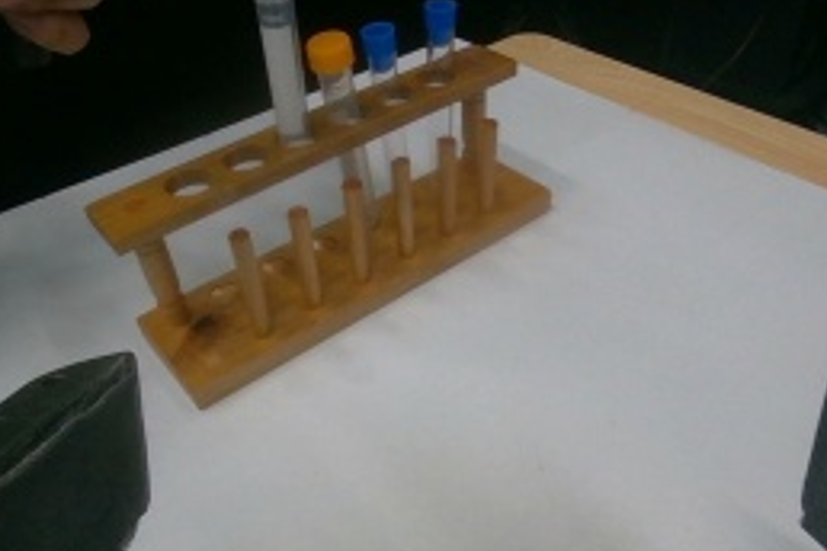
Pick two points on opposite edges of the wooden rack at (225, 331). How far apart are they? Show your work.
Real size ≈ 19.8 cm
Edge pixels: (157, 300), (493, 141)
Size in pixels = sqrt((493 - 157)^2 + (300 - 141)^2) = 372 px
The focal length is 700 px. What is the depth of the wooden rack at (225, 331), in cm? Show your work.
Depth = focal length * real size / size in pixels = 700 * 19.8 / 372 = 37.3 cm
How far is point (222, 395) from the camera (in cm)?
33.4
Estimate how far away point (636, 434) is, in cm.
30.5
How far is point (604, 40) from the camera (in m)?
1.605
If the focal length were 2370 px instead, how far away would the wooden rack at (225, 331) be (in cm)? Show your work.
Depth = focal length * real size / size in pixels = 2370 * 19.8 / 372 = 126.1 cm
